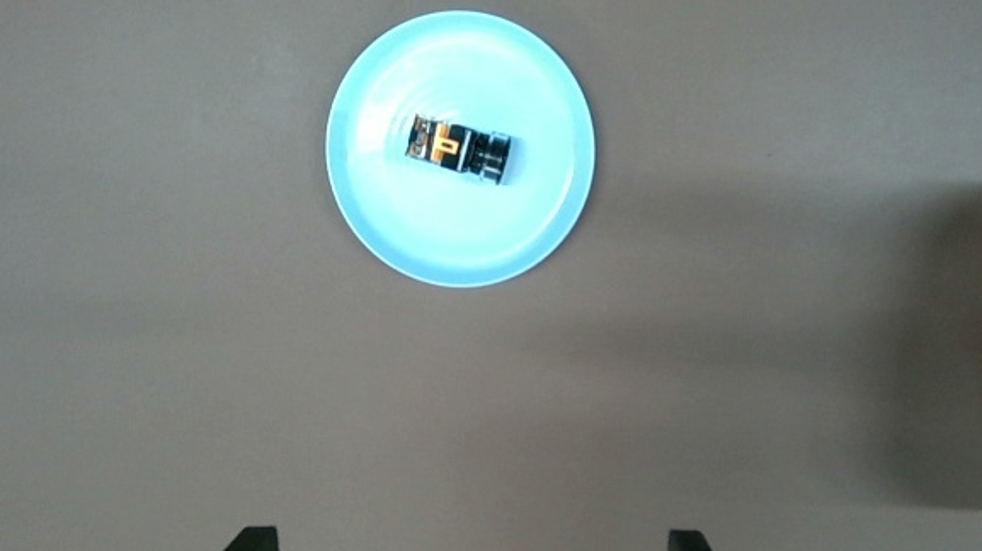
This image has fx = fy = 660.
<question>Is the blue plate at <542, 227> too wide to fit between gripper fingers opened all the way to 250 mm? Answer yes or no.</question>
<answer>no</answer>
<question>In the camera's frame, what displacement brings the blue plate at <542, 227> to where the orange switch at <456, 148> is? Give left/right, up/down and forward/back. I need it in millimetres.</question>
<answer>left: 58 mm, up: 46 mm, back: 41 mm</answer>
